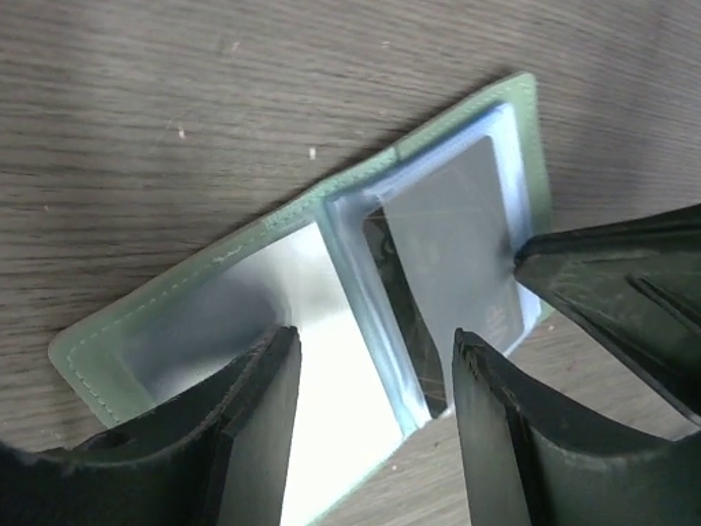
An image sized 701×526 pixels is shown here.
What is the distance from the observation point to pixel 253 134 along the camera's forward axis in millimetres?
136

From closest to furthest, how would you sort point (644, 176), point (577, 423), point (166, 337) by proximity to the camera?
point (577, 423), point (166, 337), point (644, 176)

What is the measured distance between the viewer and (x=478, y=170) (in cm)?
17.1

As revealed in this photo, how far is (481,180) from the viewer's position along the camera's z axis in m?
0.173

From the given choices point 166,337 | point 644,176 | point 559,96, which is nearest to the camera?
point 166,337

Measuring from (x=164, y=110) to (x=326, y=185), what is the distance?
0.147ft

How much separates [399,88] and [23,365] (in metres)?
0.118

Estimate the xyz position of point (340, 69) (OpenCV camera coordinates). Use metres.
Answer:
(-0.002, -0.051, 0.143)

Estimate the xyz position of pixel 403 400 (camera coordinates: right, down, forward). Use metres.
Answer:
(0.018, 0.048, 0.184)

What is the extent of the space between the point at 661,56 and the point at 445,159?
130mm

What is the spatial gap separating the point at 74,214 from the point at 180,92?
0.116 ft

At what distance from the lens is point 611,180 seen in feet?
0.738

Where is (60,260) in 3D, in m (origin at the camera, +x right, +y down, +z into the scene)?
(-0.063, 0.000, 0.121)

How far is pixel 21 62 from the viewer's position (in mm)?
108

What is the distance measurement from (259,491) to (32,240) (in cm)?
7.1

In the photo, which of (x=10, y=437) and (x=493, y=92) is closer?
(x=10, y=437)

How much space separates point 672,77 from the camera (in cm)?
22.8

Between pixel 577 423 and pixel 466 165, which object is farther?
pixel 466 165

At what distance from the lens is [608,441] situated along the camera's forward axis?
67 mm

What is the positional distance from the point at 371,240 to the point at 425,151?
0.031 metres

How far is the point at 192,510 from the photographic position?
0.066 meters

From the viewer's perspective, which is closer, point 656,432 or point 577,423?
point 577,423

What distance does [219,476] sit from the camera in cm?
7.7
